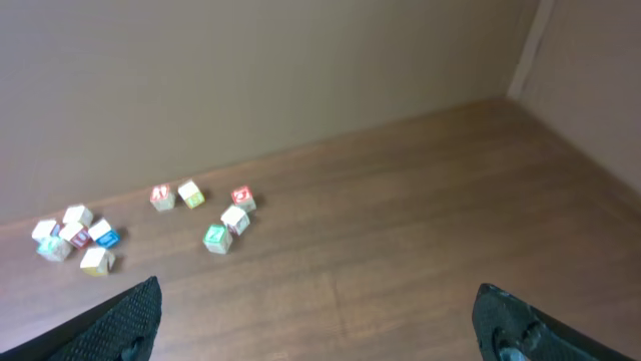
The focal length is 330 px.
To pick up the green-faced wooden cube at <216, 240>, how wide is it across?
Around 3.8 cm, I'd say.
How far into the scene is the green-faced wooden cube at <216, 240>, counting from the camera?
About 48.8 cm.
